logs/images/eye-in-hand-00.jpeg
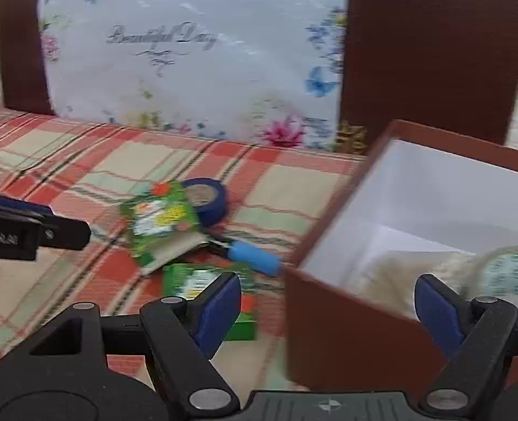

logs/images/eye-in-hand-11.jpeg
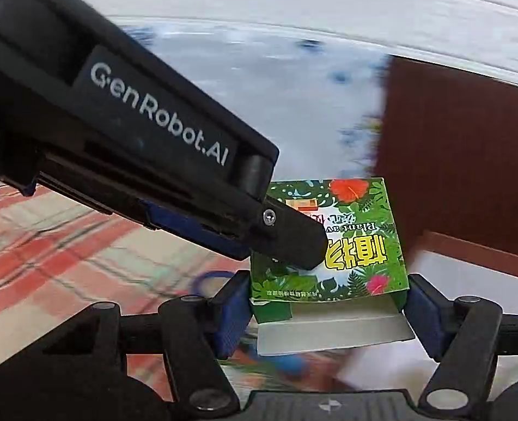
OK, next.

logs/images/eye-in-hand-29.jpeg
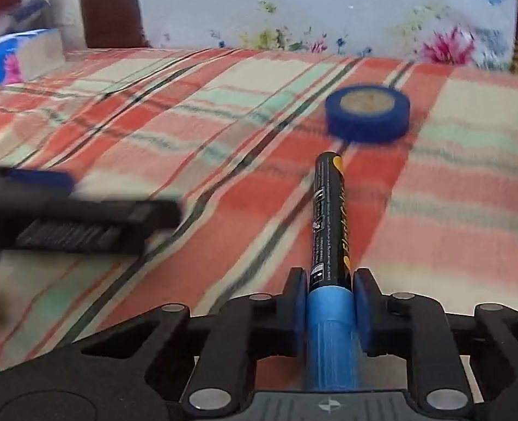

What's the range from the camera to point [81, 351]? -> Approx. 2.8 in
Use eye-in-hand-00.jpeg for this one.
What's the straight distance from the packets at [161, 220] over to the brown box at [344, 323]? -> Approx. 7.5 in
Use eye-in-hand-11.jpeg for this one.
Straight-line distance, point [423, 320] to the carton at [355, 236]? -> Approx. 1.5 in
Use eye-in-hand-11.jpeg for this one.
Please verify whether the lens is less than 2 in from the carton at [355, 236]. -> No
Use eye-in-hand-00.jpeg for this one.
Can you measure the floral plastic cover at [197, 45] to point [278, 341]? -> Approx. 14.0 in
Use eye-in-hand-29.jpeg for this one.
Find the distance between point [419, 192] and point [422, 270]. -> Approx. 2.1 in
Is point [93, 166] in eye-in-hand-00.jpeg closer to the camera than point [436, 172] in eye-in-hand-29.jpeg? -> No
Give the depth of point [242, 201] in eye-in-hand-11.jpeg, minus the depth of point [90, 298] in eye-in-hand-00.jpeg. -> -7.4 in
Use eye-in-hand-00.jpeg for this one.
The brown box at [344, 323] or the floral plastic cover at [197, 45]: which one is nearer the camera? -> The brown box
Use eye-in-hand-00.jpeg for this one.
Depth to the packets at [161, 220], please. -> Approx. 12.4 in
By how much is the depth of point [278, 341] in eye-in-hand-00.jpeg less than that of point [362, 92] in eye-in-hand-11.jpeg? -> 6.5 in
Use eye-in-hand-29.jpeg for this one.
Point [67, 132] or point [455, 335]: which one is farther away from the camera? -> Point [67, 132]
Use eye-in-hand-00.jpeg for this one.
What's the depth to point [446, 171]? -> Approx. 11.0 in
